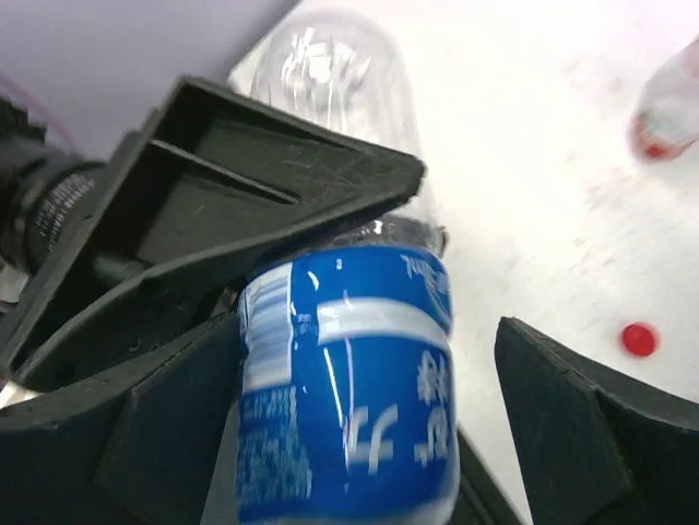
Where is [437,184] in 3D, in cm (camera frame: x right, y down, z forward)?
(10.3, -9.1, 54.6)

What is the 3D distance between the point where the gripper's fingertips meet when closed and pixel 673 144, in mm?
385

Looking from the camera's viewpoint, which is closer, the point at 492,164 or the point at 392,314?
the point at 392,314

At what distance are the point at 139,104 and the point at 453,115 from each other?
0.451 metres

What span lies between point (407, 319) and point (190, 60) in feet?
2.215

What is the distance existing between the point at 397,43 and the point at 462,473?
1.679 feet

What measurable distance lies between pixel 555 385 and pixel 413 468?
0.116 feet

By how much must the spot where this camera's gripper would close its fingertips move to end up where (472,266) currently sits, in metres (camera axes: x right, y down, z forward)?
(0.130, -0.014, 0.367)

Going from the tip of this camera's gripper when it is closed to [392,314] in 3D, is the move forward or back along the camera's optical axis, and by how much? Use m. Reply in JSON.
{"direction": "back", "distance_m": 0.034}

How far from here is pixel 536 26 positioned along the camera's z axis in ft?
1.705

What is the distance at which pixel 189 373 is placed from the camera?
0.108m

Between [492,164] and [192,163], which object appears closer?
[192,163]

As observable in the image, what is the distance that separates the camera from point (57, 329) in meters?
0.136

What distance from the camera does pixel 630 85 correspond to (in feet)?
1.543

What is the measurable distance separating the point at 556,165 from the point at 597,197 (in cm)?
5.4

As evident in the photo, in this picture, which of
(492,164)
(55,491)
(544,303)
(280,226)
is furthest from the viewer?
(492,164)

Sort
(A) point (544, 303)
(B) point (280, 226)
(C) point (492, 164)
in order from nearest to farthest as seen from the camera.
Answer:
(B) point (280, 226) < (A) point (544, 303) < (C) point (492, 164)

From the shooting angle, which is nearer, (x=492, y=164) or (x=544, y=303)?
(x=544, y=303)

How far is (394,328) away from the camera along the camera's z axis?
0.113 metres

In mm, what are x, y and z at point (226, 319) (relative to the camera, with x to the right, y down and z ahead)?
(-34, 16, 136)

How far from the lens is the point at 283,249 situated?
5.47 inches

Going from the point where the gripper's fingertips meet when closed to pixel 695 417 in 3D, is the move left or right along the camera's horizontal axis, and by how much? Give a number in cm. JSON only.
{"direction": "right", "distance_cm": 4.4}

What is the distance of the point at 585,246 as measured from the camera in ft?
1.542

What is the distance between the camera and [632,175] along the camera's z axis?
45.9cm

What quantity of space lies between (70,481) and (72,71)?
2.196ft

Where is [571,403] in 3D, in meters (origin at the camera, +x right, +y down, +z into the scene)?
(0.043, 0.027, 0.089)

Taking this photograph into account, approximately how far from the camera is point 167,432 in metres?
0.097
